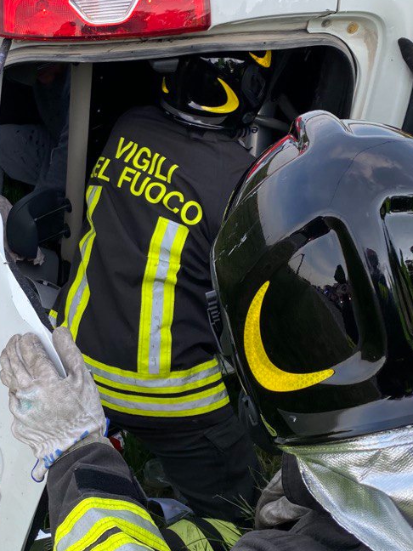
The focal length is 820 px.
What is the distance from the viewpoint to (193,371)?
84.5 inches

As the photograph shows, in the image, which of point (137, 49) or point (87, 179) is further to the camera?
point (87, 179)

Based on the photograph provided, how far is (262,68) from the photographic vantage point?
238cm

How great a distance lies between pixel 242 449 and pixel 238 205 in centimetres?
109

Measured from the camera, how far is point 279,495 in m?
1.78

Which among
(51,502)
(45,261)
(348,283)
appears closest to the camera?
(348,283)

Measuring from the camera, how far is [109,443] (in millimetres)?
1588

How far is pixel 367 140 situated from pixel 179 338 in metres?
0.92

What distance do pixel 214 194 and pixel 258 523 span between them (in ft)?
2.61

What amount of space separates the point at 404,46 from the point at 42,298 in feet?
4.35

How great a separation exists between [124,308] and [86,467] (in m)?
0.70

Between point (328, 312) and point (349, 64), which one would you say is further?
point (349, 64)

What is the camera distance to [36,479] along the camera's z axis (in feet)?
4.81

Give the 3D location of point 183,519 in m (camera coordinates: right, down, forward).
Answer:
(-0.06, 0.63, 2.17)

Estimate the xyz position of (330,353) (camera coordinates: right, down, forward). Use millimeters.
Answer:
(178, 111, 1215)

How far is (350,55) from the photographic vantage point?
2.28 metres

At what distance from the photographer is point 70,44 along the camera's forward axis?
6.57ft

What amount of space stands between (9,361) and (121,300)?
0.66 m

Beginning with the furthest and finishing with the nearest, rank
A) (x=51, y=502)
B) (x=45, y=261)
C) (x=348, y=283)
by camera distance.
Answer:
(x=45, y=261) > (x=51, y=502) > (x=348, y=283)

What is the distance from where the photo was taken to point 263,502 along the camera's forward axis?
182 cm

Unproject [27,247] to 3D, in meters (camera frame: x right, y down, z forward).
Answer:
(-0.52, -0.08, 2.35)

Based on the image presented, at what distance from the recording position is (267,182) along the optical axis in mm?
1371

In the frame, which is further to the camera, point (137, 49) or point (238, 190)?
point (137, 49)
